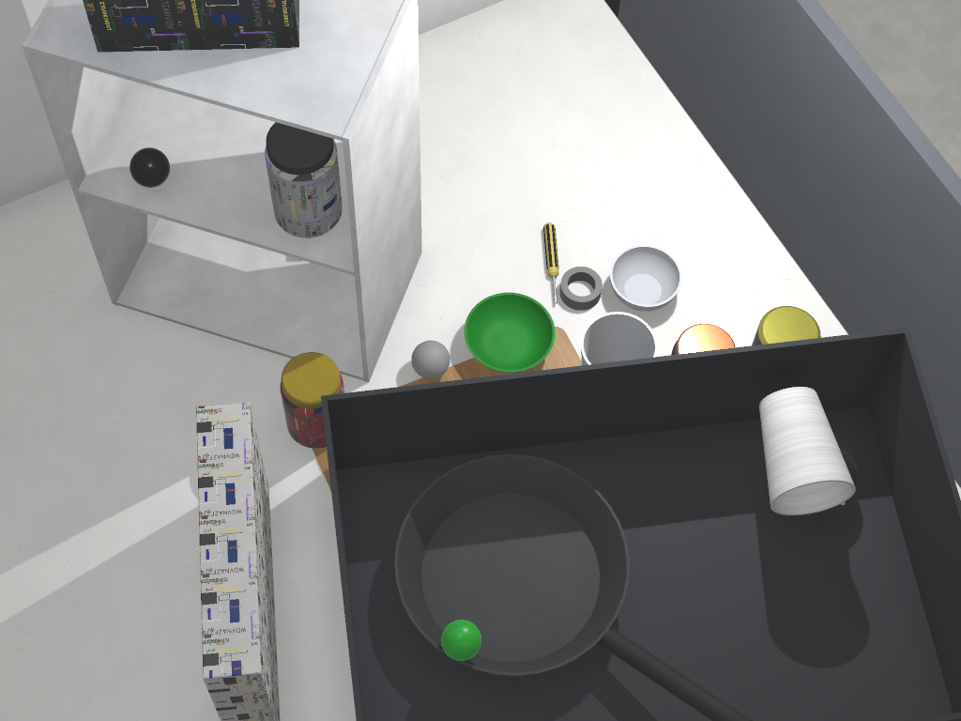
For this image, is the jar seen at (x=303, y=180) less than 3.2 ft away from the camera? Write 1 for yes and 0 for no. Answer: 0
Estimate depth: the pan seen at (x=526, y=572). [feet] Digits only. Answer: 5.6
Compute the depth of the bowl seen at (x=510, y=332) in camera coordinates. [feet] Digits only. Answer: 6.1
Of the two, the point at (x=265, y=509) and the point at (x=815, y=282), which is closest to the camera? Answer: point at (x=265, y=509)
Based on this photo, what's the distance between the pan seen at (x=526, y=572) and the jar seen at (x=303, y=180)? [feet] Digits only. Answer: 1.6
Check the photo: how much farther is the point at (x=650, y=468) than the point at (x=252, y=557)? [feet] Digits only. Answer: 0.9
